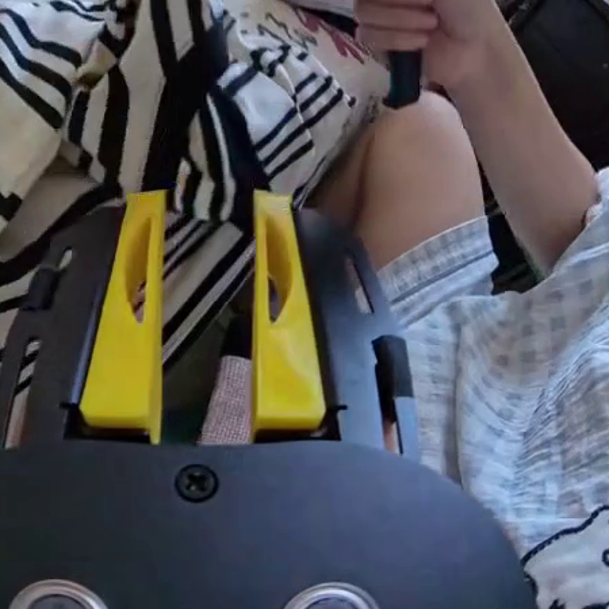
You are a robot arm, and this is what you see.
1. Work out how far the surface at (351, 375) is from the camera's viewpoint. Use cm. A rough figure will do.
approx. 8cm
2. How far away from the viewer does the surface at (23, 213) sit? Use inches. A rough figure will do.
approx. 7in
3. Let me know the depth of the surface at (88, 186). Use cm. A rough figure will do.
approx. 19cm
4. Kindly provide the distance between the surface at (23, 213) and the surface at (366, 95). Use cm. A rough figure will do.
approx. 47cm
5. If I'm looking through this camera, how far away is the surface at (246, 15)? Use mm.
approx. 372mm
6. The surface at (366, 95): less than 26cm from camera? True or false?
false
